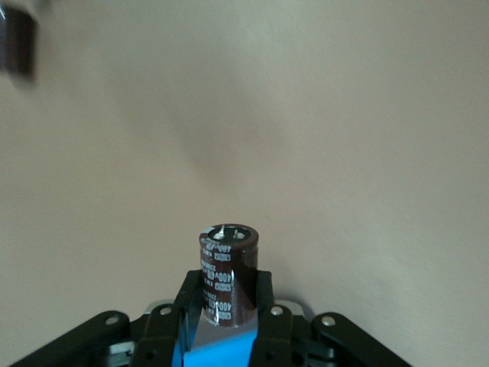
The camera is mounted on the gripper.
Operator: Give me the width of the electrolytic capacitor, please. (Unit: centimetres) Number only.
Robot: 2.6
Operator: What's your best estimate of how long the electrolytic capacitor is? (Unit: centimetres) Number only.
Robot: 4.9
